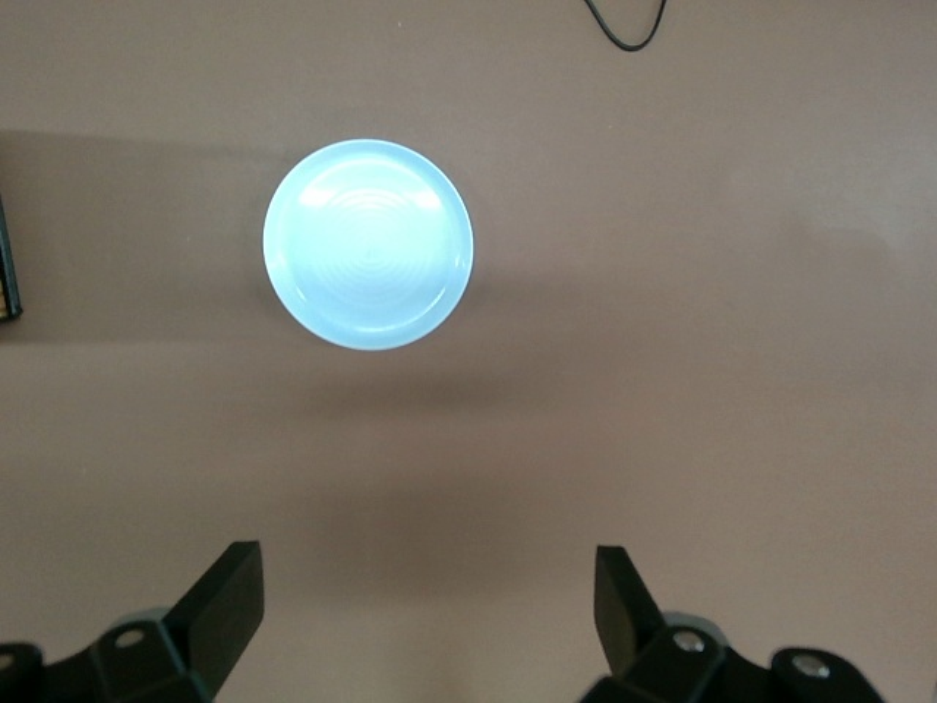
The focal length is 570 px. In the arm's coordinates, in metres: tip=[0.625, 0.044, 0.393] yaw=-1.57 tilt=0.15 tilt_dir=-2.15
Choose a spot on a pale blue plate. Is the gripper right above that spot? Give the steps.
Pale blue plate: pixel (369, 243)
Going straight down, the gripper lands at: (404, 337)
Gap right in the picture ≈ -0.029 m
Gap up in the picture ≈ 0.088 m
Picture right, in the arm's axes = (cos(yaw), sin(yaw)) = (cos(-1.57), sin(-1.57)) = (0.001, -1.000)
Picture up, in the arm's axes = (-sin(yaw), cos(yaw)) = (1.000, 0.001)
Move = gap right × picture right + gap up × picture up = -0.029 × (0.001, -1.000) + 0.088 × (1.000, 0.001) = (0.088, 0.029) m
Target = tip + move = (0.625, 0.044) + (0.088, 0.029) = (0.713, 0.073) m
Distance to move = √(0.088² + 0.029²) = 0.093 m
Lined up (within 0.02 m)? 0.093 ≥ 0.02, so no
